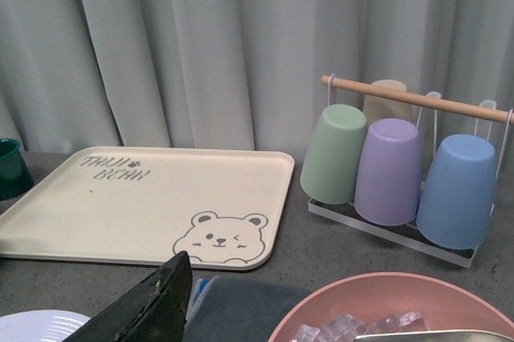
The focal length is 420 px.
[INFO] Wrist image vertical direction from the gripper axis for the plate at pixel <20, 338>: down
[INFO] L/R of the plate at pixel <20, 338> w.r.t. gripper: left
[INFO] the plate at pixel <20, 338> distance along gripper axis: 0.179 metres
